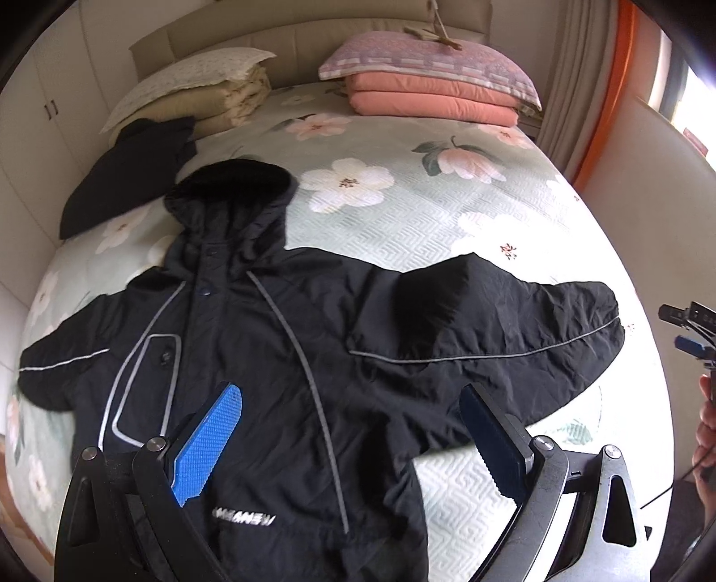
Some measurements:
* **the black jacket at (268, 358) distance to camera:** 31.9 centimetres
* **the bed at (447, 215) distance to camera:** 49.0 centimetres
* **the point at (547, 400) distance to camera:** 25.2 centimetres
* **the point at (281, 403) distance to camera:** 29.0 centimetres
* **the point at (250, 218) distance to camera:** 41.8 centimetres
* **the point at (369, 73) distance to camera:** 59.8 centimetres
